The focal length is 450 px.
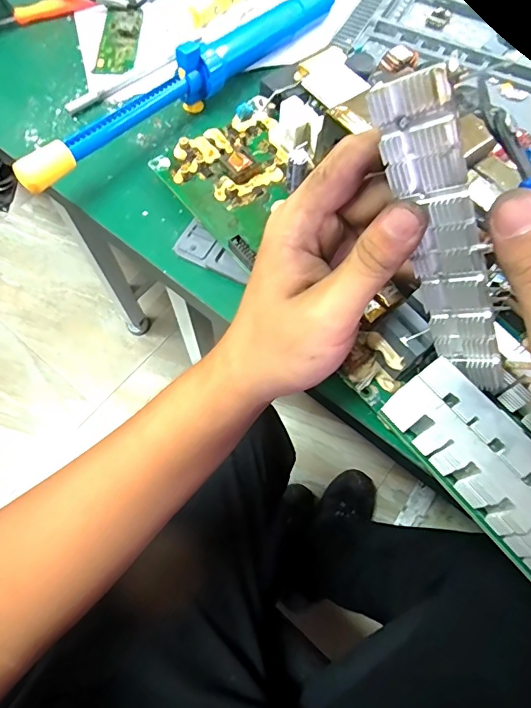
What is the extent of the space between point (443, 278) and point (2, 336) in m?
1.189

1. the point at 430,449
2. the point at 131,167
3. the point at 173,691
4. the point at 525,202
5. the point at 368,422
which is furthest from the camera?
the point at 173,691

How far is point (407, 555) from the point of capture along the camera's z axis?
0.615m

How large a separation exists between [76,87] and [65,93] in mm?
10

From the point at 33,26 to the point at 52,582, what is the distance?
44.1 cm

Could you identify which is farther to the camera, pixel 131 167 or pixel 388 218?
pixel 131 167

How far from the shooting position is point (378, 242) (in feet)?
0.593

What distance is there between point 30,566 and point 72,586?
2.6 centimetres

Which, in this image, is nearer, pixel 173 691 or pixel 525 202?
pixel 525 202

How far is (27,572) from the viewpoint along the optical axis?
24.7 cm

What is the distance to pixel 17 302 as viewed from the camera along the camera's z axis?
3.792ft

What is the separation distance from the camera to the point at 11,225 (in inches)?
49.44

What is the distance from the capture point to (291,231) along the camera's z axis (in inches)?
7.51

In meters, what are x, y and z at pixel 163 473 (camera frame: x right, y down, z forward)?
(-0.054, 0.064, 0.237)

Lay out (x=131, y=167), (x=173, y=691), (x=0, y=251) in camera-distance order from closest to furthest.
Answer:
(x=131, y=167) < (x=173, y=691) < (x=0, y=251)

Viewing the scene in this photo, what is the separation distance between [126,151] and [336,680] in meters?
0.521

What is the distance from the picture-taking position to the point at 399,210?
0.173 meters

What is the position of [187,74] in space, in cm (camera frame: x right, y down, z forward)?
(-5.6, -20.0, 31.9)

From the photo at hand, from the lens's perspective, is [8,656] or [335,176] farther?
[8,656]

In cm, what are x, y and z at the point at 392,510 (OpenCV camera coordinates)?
(27.7, 34.1, 97.5)

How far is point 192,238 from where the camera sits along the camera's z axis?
0.974 feet

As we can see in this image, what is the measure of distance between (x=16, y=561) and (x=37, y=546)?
15 mm

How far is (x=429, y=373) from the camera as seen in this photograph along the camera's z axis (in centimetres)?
22.2
